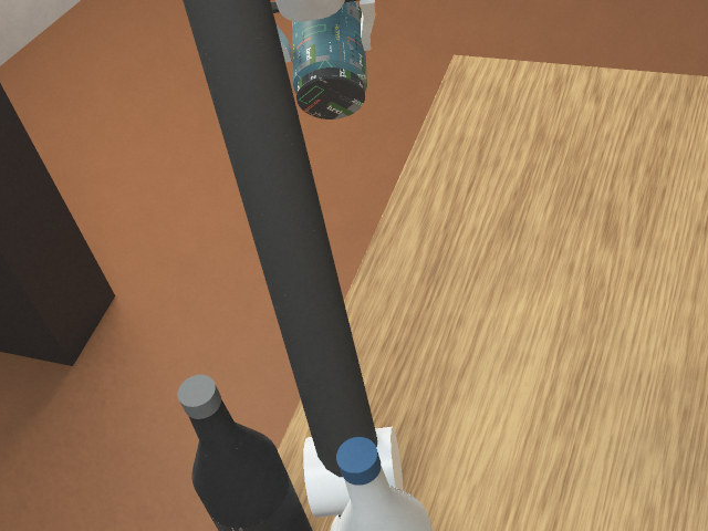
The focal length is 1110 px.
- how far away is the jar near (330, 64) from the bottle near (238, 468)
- ~44.8 cm
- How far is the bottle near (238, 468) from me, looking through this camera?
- ~90.9 cm
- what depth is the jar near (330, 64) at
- ~114.8 cm
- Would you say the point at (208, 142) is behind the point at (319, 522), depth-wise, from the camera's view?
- Yes
